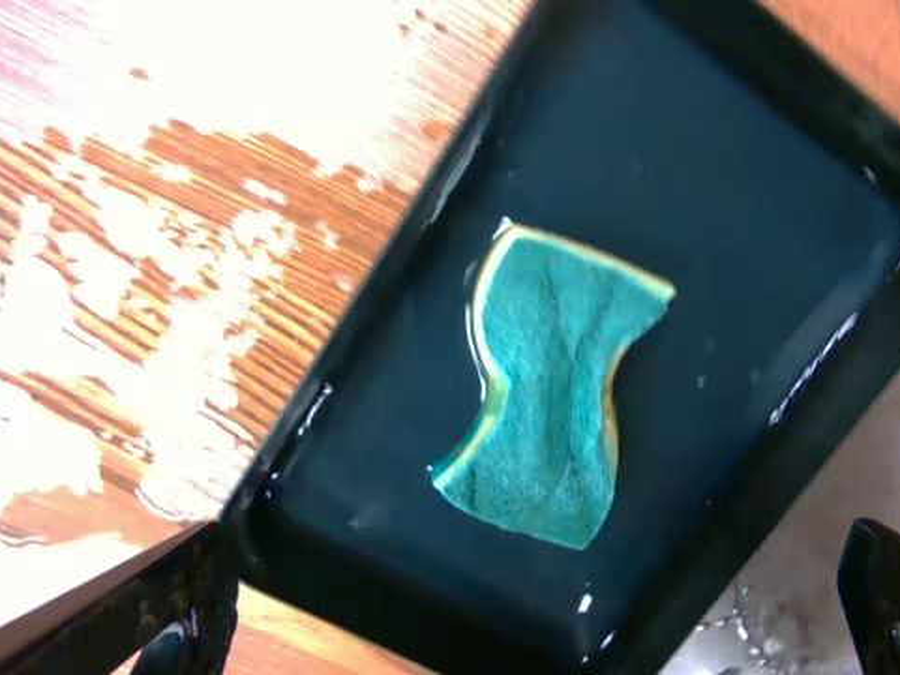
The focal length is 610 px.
**How far is the green sponge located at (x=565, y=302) from the end effector fingertips? I need it in cm. Tell me briefly.**
Distance from the fingertips to the green sponge: 13.4 centimeters.

